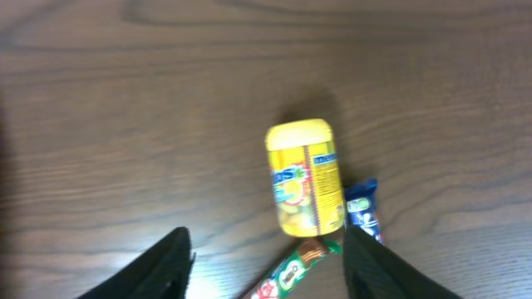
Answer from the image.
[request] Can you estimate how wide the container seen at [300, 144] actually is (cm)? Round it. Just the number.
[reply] 5
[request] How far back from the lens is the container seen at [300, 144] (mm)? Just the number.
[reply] 207
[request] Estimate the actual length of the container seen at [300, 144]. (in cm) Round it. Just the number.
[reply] 9
